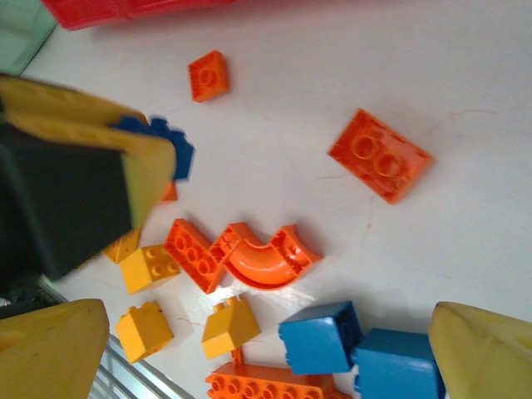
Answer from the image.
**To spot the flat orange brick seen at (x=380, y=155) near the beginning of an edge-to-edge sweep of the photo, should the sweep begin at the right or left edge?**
right

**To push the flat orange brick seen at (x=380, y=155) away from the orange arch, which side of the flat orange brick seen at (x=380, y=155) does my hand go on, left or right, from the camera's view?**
left

